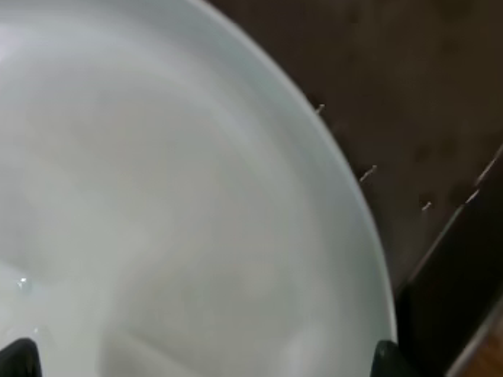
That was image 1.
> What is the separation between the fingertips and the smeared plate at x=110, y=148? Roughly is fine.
5 centimetres
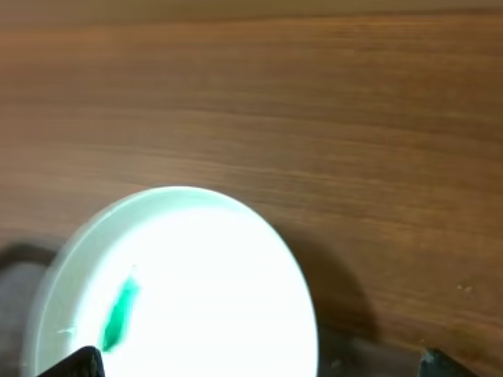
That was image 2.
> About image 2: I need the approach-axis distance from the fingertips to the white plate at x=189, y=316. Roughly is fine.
15 centimetres
